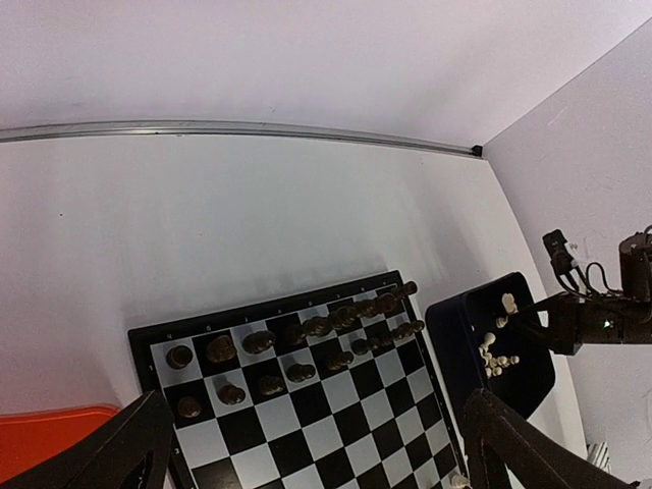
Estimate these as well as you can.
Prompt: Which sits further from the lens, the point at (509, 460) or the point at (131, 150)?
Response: point at (131, 150)

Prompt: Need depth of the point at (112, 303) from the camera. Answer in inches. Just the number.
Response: 9.3

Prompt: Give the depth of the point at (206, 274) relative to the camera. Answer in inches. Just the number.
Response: 11.3

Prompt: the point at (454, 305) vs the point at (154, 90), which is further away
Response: point at (454, 305)

